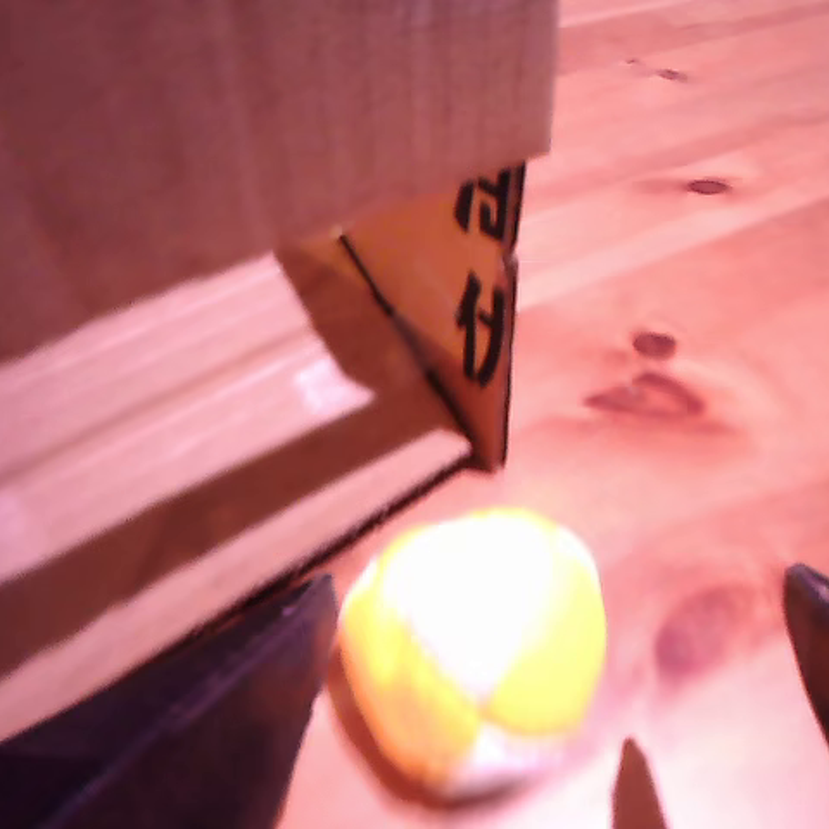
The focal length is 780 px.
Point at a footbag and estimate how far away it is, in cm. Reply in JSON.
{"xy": [475, 648], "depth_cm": 14.5}
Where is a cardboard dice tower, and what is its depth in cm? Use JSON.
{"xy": [230, 259], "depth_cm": 12.6}
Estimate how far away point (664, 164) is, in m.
0.347
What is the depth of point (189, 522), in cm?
19.2
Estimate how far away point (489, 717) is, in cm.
14.5
